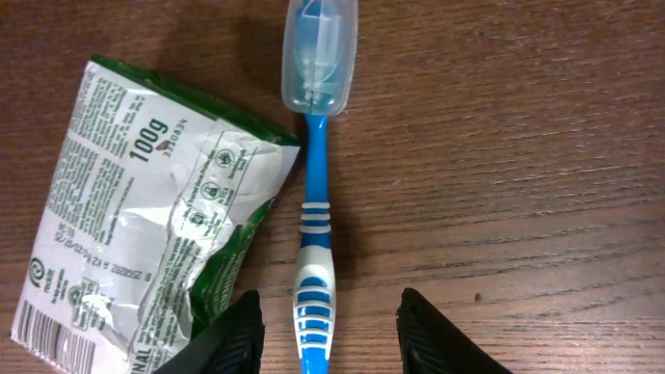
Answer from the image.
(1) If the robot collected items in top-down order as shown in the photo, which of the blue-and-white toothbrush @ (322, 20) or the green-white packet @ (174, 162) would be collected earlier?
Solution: the blue-and-white toothbrush
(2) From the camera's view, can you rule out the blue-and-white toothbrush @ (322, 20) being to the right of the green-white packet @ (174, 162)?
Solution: no
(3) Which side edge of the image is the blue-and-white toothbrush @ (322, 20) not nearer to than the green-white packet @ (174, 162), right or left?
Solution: left
